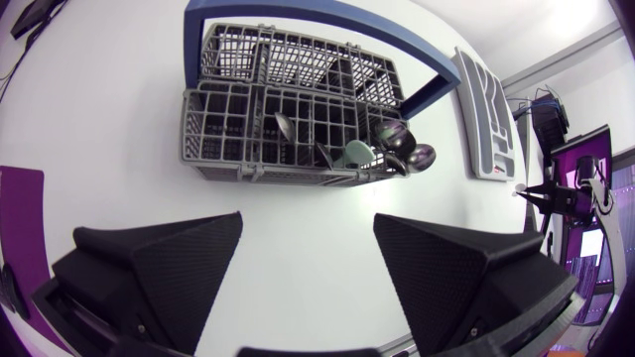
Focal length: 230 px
From the lens, the spot at pixel (129,224) is about 22 cm away.
The distance between the lens and the spot at pixel (187,117) is 16 cm.
From where the picture was taken, the spot at pixel (354,171) is about 19 cm away.
The front-to-back separation from the spot at pixel (259,80) back to the spot at pixel (224,192) is 8 cm.
Depth-wise, of the spot at pixel (126,135) and the spot at pixel (350,165), the nearer is the spot at pixel (350,165).
